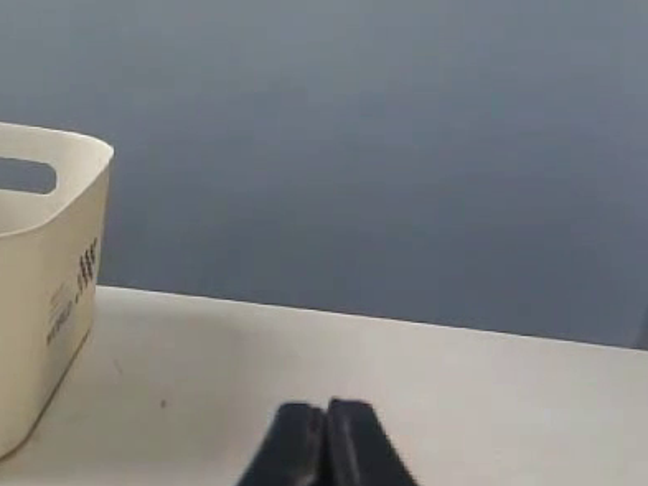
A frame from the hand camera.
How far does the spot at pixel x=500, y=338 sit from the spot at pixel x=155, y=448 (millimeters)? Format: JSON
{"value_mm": 319}

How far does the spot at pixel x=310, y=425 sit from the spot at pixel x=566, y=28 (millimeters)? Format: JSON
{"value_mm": 819}

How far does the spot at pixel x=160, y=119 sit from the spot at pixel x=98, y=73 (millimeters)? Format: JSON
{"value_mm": 79}

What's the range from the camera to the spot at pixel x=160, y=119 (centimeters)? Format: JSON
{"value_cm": 88.0}

